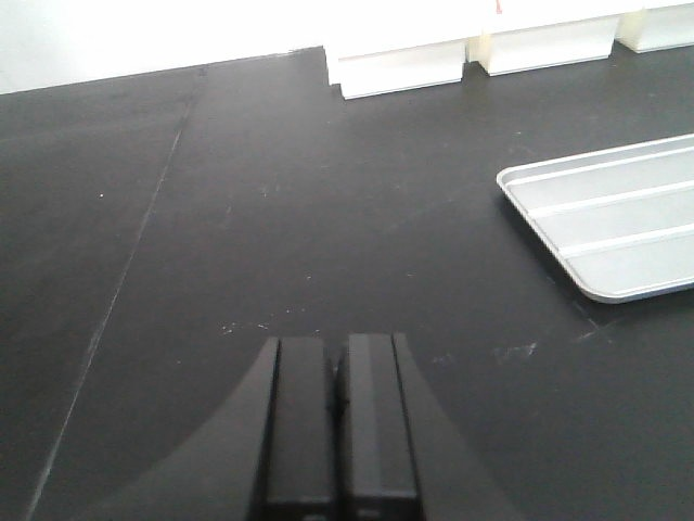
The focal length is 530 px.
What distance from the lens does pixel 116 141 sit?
1.853 ft

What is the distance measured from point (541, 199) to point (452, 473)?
0.34 meters

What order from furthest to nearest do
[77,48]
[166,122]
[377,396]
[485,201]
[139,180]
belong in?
1. [77,48]
2. [166,122]
3. [139,180]
4. [485,201]
5. [377,396]

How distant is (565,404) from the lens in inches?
9.90

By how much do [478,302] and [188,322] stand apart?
0.17m

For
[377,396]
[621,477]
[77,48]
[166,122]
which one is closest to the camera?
[377,396]

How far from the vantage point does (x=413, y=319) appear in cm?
30.6

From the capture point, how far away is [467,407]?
25.6 cm

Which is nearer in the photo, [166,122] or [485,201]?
[485,201]

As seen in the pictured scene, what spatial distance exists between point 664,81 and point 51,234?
56.8 centimetres

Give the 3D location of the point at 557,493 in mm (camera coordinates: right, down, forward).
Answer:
(89, 104, 220)

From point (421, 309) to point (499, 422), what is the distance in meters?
0.08

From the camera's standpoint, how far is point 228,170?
1.580 ft

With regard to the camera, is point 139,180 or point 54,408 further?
point 139,180

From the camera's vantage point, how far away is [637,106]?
1.582 ft

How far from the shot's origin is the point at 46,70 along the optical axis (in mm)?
752

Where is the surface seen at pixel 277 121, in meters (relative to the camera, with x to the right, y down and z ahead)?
(-0.064, -0.123, 0.561)

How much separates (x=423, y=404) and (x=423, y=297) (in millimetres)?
234

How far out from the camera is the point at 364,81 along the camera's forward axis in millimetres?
573

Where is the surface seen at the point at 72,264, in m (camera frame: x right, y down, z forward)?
(-0.194, 0.019, 0.392)

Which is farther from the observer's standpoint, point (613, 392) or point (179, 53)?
point (179, 53)

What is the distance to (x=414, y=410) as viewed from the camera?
87 millimetres

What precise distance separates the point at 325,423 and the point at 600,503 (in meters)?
0.18
